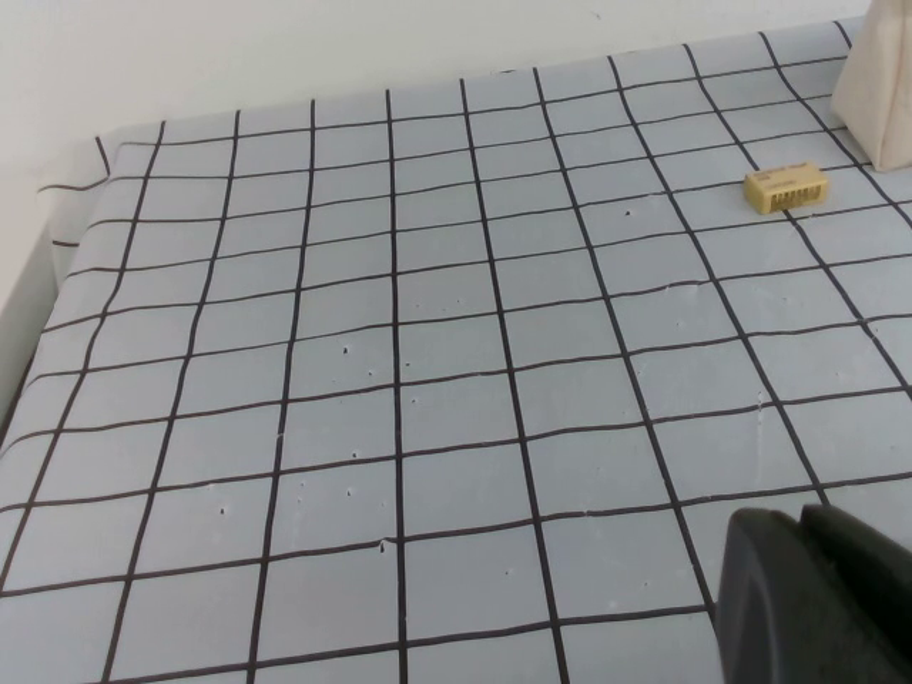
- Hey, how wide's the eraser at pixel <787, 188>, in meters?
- My estimate is 0.023 meters.
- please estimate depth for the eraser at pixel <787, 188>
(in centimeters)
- 42.5 centimeters from the camera.
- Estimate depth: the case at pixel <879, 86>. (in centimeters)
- It's about 42.7 centimeters away.
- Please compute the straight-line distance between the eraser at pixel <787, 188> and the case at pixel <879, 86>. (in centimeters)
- 6.9 centimeters
